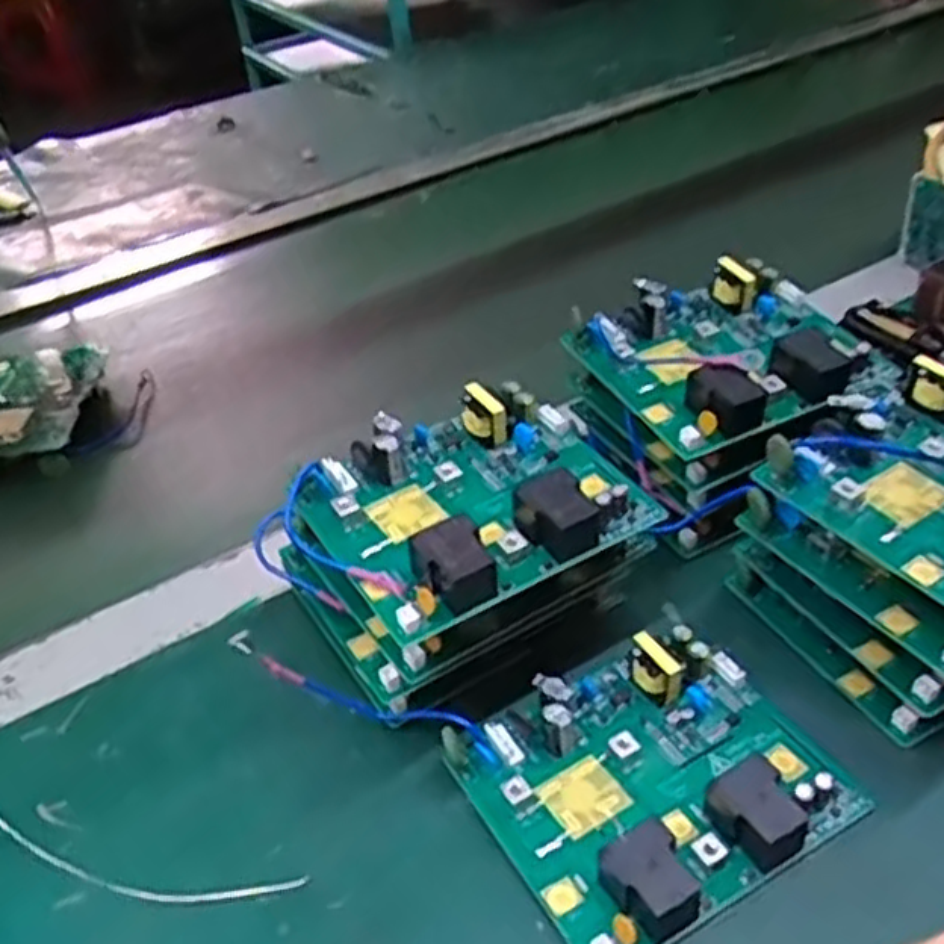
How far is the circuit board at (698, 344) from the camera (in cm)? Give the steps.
Endpoints: (587, 409), (818, 307)
Actual size ≈ 12.9 cm
Size in the image = √((818 - 587)² + (409 - 307)²) = 253 px
Focal length ≈ 980 px
Distance = focal length × actual size / size in the image = 980 × 12.9 / 253 = 50.0 cm
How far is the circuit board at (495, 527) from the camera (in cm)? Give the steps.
Endpoints: (329, 592), (589, 445)
Actual size ≈ 13.0 cm
Size in the image = √((589 - 329)² + (592 - 445)²) = 299 px
Distance = focal length × actual size / size in the image = 980 × 13.0 / 299 = 42.6 cm
